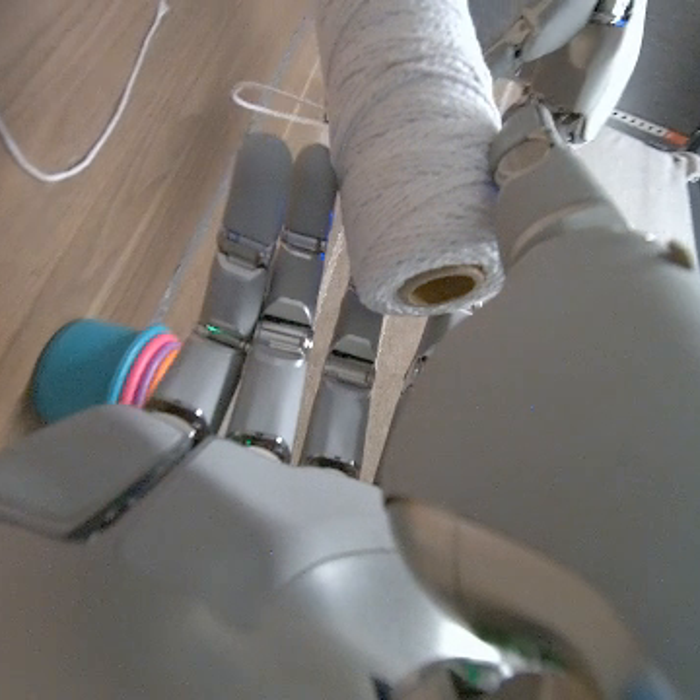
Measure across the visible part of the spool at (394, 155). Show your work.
True size ≈ 4.3 cm
Endpoints: (332, 163), (488, 145)
Apparent size = √((488 − 332)² + (163 − 145)²) = 157 px
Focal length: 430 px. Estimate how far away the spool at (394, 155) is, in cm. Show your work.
Distance = focal length × true size / apparent size = 430 × 4.3 / 157 = 11.8 cm
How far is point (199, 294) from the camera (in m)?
0.42
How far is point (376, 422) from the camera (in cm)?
60.2
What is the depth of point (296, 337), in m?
0.11
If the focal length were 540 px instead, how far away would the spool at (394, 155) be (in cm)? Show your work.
Distance = focal length × true size / apparent size = 540 × 4.3 / 157 = 14.8 cm
